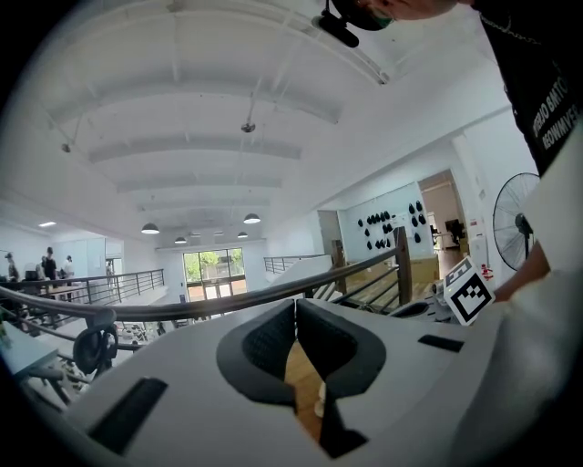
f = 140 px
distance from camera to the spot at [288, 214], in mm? 4460 mm, roughly.
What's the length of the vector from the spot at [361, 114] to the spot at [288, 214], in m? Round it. About 3.32 m.
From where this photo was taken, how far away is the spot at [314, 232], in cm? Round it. 389 cm, roughly.
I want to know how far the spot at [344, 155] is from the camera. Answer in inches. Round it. Roughly 91 in.
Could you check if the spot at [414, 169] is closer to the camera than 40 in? no
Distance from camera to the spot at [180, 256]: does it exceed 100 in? yes
